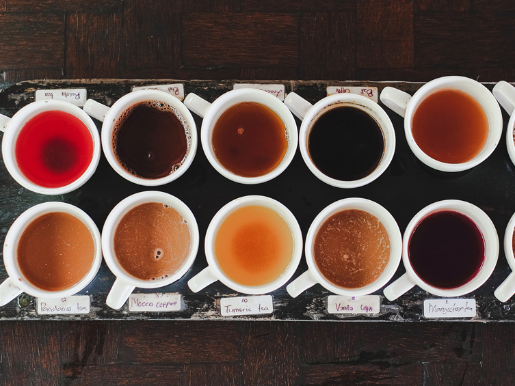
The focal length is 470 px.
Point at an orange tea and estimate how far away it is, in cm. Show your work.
Pixel: (254, 246)
Edge pixels: (243, 285), (265, 207)
Size in pixels = sqrt((265 - 243)**2 + (285 - 207)**2) = 81 px
True size ~ 5.5 cm
Depth = focal length * true size / size in pixels = 470 * 5.5 / 81 = 31.9 cm
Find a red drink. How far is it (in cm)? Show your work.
Pixel: (53, 149)
Edge pixels: (22, 174), (83, 123)
Size in pixels = sqrt((83 - 22)**2 + (174 - 123)**2) = 80 px
True size ~ 5.3 cm
Depth = focal length * true size / size in pixels = 470 * 5.3 / 80 = 31.1 cm
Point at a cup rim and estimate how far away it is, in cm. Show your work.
Pixel: (16, 238)
Edge pixels: (3, 262), (100, 233)
Size in pixels = sqrt((100 - 3)**2 + (262 - 233)**2) = 101 px
True size ~ 6.5 cm
Depth = focal length * true size / size in pixels = 470 * 6.5 / 101 = 30.2 cm
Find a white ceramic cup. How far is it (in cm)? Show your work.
Pixel: (438, 85)
Edge pixels: (379, 95), (501, 132)
Size in pixels = sqrt((501 - 379)**2 + (132 - 95)**2) = 127 px
True size ~ 8.4 cm
Depth = focal length * true size / size in pixels = 470 * 8.4 / 127 = 31.1 cm
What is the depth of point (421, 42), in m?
0.41
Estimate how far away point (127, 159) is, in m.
0.32
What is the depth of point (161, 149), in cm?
32.0
